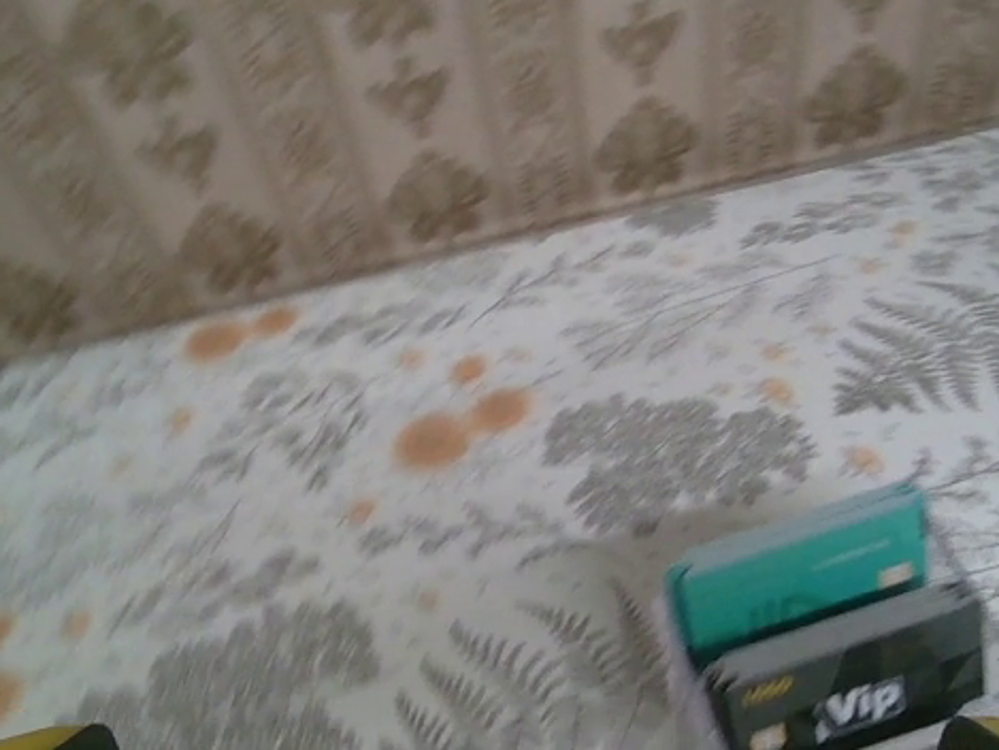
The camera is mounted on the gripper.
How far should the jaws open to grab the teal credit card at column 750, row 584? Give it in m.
0.035 metres
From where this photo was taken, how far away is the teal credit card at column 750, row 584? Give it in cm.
27.5 centimetres
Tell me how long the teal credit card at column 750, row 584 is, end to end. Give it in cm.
9.1 centimetres
